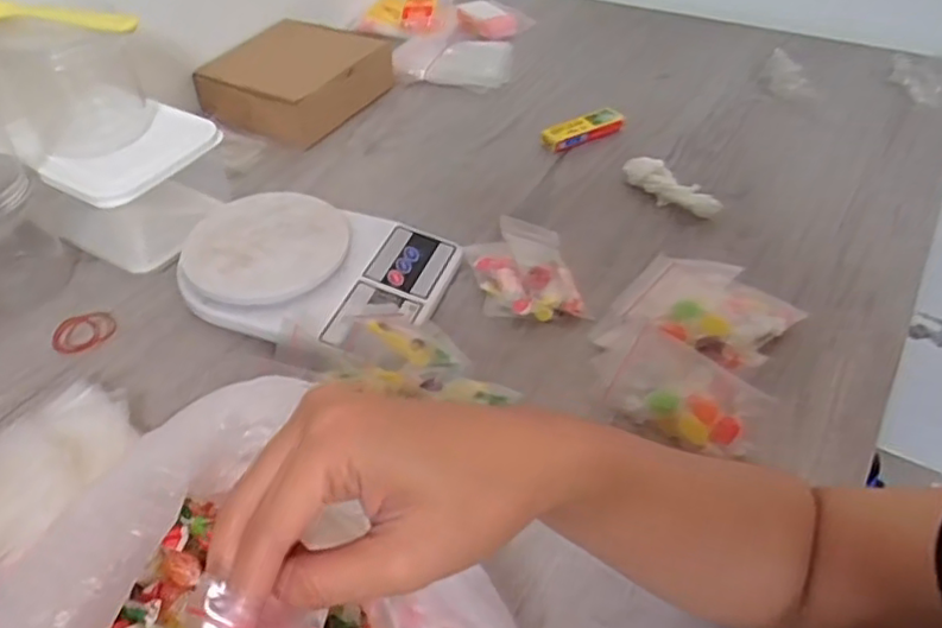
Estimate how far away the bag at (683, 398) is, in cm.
44.8
